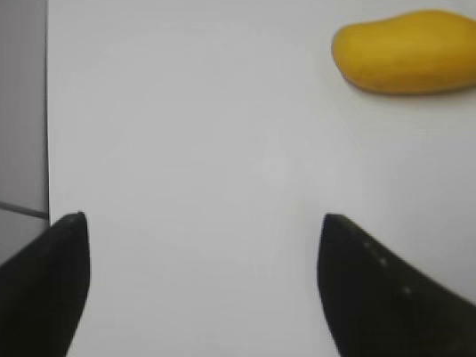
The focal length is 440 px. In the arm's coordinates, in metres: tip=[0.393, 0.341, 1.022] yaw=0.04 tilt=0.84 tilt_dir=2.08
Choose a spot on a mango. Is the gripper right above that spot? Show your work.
Mango: at (407, 51)
Going straight down, the gripper lands at: (346, 282)
Error right in the picture ≈ 0.065 m
Error up in the picture ≈ 0.157 m
Picture right, in the arm's axes = (cos(yaw), sin(yaw)) = (cos(0.04), sin(0.04)) = (0.999, 0.040)
Picture up, in the arm's axes = (-sin(yaw), cos(yaw)) = (-0.040, 0.999)
Move = error right × picture right + error up × picture up = 0.065 × (0.999, 0.040) + 0.157 × (-0.040, 0.999) = (0.059, 0.159) m
Goal = tip + move = (0.393, 0.341) + (0.059, 0.159) = (0.452, 0.500) m
Distance to move = √(0.059² + 0.159²) = 0.170 m
Lined up (within 0.02 m)? 0.170 ≥ 0.02, so no
